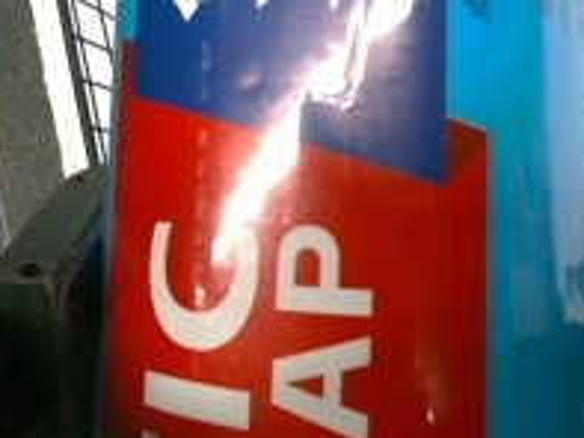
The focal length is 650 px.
What depth would a depth sensor at the camera report for the box at 315,179? Report lengths in cm. Roughly is fine.

6 cm

Work out how far the box at 315,179 is from the spot at pixel 7,137. Report lengths in cm. Roughly is fine.

105 cm

Tell me the distance from the viewpoint to the spot at pixel 66,19. Report lengths in cm. Roughly is fine.

17 cm

